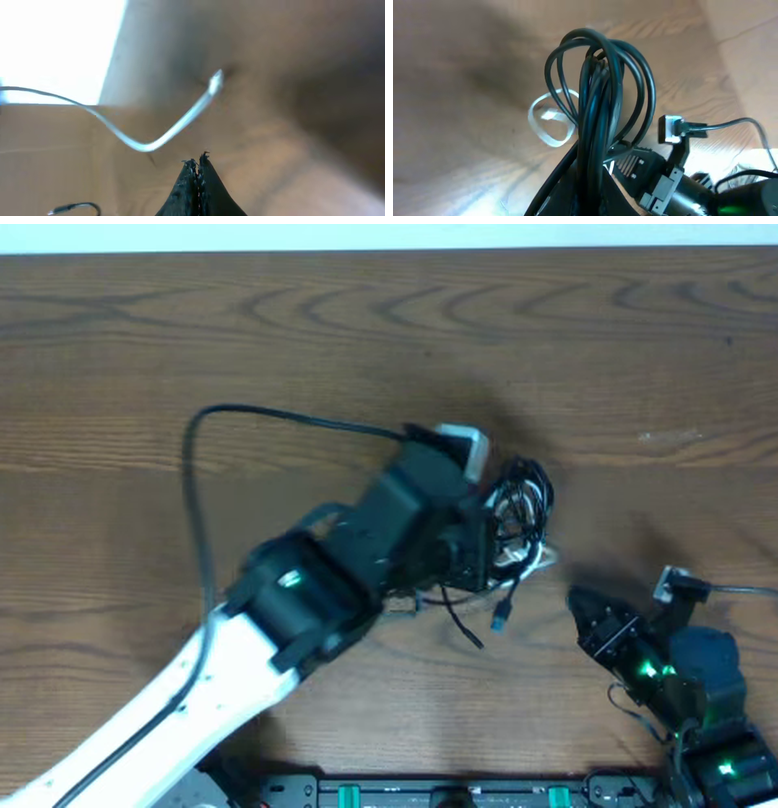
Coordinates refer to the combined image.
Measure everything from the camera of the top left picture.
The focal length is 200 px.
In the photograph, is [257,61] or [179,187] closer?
[179,187]

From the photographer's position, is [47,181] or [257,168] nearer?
[257,168]

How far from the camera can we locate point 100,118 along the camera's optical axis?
0.86 metres

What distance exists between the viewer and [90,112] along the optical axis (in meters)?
1.01

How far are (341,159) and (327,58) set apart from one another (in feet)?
0.20

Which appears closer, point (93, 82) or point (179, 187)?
point (179, 187)

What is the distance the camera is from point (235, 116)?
0.19 m

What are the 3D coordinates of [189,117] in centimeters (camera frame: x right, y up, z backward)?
(-0.2, -1.4, -25.2)

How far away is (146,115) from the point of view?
1.268ft

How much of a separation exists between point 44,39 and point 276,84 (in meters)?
0.75

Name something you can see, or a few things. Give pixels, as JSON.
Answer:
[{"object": "white cable", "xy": [162, 137]}]

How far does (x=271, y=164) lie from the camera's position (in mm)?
150

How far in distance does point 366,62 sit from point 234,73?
100 millimetres

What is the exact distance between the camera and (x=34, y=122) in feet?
2.85

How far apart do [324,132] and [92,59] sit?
80.2 cm

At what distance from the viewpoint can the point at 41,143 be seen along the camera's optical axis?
0.84 metres

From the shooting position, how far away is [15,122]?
0.83 metres

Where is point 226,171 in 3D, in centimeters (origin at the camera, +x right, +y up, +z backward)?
(3.5, -6.3, -19.2)
